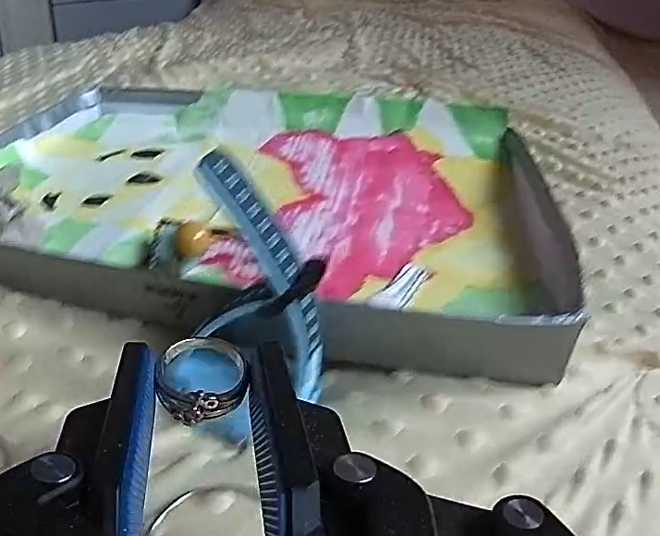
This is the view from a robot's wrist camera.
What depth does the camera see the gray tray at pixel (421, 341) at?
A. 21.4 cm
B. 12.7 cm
A

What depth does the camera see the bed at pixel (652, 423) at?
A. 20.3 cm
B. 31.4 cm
A

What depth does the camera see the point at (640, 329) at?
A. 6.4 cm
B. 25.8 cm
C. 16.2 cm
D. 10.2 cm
B

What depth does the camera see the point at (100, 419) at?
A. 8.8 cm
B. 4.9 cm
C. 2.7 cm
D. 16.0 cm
A

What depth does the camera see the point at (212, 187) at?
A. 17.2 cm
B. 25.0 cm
A

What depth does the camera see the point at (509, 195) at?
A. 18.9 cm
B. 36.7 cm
B

